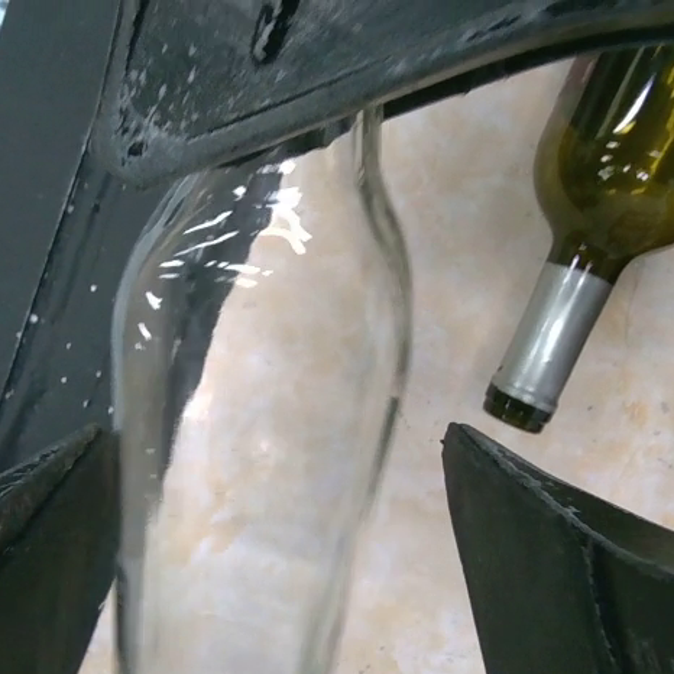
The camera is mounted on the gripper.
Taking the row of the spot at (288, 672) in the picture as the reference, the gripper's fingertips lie above it.
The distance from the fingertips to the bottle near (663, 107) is 185 millimetres.
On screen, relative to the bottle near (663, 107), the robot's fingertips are lower.
